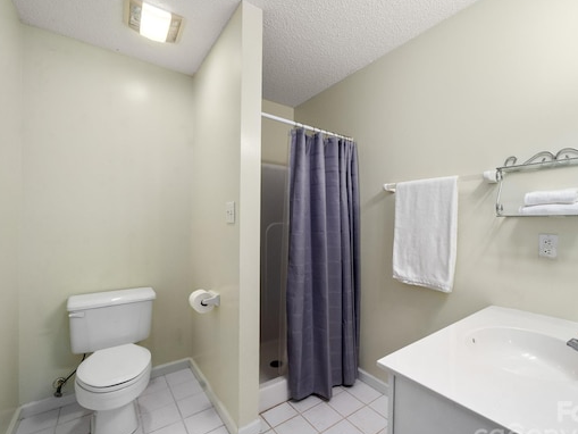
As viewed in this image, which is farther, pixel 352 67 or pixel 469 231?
pixel 352 67

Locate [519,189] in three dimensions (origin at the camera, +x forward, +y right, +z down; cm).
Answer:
(119, 108, -13)

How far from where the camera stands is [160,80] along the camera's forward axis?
220cm

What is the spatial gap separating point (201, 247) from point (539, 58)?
7.12 feet

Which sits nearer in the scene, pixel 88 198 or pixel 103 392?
pixel 103 392

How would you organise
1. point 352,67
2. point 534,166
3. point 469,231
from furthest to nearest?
point 352,67
point 469,231
point 534,166

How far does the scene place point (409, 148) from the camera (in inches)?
66.7

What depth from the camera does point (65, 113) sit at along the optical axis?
1.90 m

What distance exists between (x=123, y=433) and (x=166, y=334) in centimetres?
72

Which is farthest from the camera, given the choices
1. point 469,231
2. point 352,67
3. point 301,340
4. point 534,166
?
point 352,67

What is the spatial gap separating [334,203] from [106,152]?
5.27 ft

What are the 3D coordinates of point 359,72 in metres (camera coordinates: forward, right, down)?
(2.07, 0.55, -1.10)

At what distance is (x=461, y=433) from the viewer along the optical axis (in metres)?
0.61

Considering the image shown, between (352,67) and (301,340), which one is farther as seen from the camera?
(352,67)

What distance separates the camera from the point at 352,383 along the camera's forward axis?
1.88 meters

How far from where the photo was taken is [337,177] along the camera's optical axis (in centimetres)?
187

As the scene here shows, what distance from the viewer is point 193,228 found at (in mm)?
2218

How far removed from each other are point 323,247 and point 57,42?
83.5 inches

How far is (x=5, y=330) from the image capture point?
1501mm

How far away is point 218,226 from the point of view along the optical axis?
1738 millimetres

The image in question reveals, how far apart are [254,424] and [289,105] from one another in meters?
2.61

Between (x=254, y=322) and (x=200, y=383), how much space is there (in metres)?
0.94

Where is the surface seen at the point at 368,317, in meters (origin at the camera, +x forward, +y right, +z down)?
(1.94, 0.60, 0.74)
